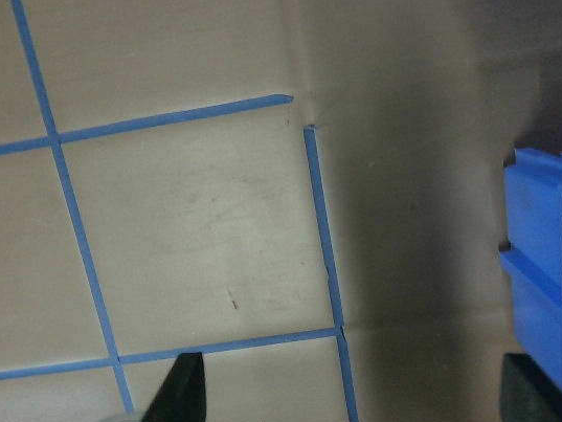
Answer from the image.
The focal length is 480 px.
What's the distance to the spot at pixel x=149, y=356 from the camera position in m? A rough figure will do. The spot at pixel x=149, y=356 has a depth from the camera of 0.52 m.
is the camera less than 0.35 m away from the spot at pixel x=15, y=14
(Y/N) N
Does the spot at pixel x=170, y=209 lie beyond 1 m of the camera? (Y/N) N
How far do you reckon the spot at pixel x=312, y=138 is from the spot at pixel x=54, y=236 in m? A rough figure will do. The direct distance between the spot at pixel x=312, y=138 and the spot at pixel x=54, y=236 works out to 0.27 m.
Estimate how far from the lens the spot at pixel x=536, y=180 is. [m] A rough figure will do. The distance between the lens and the spot at pixel x=536, y=180 is 0.36 m.
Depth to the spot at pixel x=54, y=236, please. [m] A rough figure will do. The image puts the spot at pixel x=54, y=236 at a depth of 0.50 m.
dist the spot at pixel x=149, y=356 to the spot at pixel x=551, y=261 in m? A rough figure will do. A straight line from the spot at pixel x=149, y=356 to the spot at pixel x=551, y=261 would be 0.40 m long.
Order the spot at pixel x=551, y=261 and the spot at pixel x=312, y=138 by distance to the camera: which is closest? Comparing the spot at pixel x=551, y=261 with the spot at pixel x=312, y=138, the nearer to the camera is the spot at pixel x=551, y=261.
